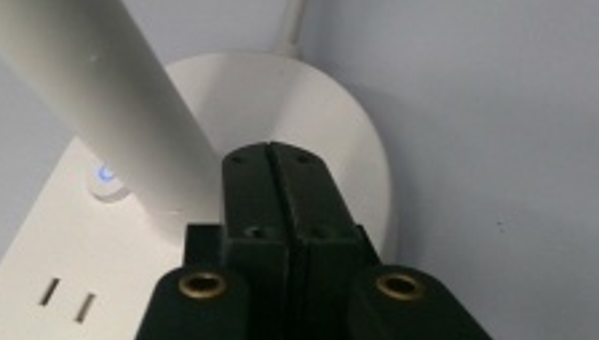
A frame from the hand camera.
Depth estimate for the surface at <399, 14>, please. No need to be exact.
I'd estimate 21 centimetres.
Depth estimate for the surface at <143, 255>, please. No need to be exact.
I'd estimate 15 centimetres.
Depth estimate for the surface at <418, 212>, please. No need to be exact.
I'd estimate 17 centimetres.
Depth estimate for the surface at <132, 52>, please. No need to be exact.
I'd estimate 10 centimetres.
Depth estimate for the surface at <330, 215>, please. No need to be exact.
I'd estimate 8 centimetres.
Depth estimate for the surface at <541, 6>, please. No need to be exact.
I'd estimate 20 centimetres.
